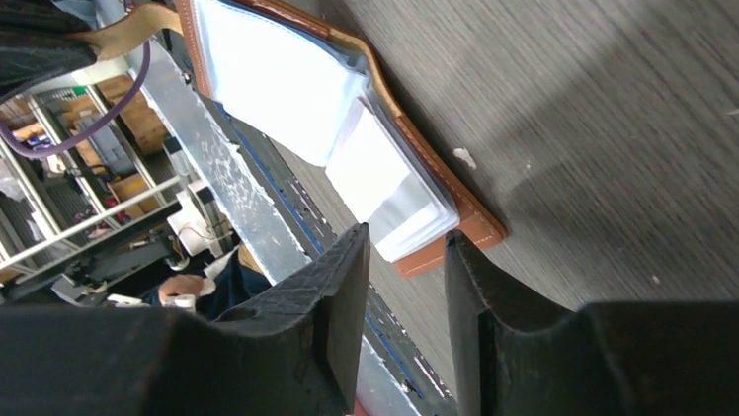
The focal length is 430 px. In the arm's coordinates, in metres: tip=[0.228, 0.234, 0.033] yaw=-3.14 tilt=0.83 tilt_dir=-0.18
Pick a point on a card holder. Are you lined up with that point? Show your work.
Card holder: pixel (478, 225)
Spot straight below the gripper: (435, 214)
Gap right in the picture ≈ 0.015 m
Gap up in the picture ≈ 0.000 m
Picture right, in the arm's axes = (cos(yaw), sin(yaw)) = (cos(-3.14), sin(-3.14)) = (-1.000, -0.002)
Picture up, in the arm's axes = (-sin(yaw), cos(yaw)) = (0.002, -1.000)
Move = gap right × picture right + gap up × picture up = 0.015 × (-1.000, -0.002) + 0.000 × (0.002, -1.000) = (-0.015, 0.000) m
New position = tip + move = (0.228, 0.234) + (-0.015, 0.000) = (0.213, 0.234) m
Length of the move = √((-0.015)² + 0.000²) = 0.015 m
Lined up (within 0.02 m)? 0.015 < 0.02, so yes
